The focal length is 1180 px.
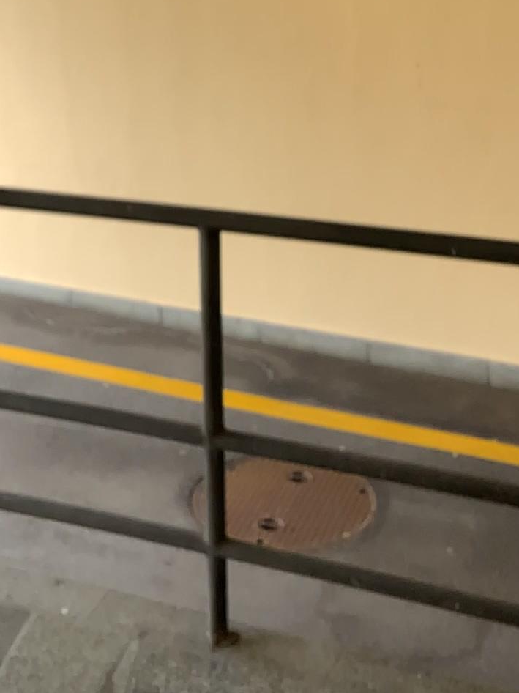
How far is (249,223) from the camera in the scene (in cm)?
216

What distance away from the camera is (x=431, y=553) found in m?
4.38

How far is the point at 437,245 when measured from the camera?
1.97 m

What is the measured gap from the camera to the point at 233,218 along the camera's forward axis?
2.13 metres

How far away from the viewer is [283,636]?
8.64 feet

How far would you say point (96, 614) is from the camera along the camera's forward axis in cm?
259
